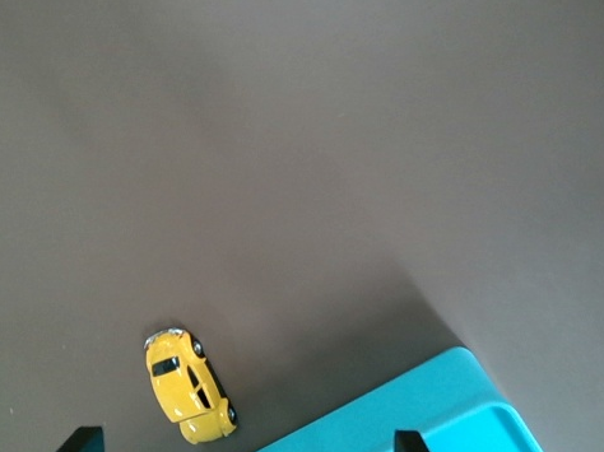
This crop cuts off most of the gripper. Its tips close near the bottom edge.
The distance from the fingertips to the yellow beetle car is 25.3 cm.
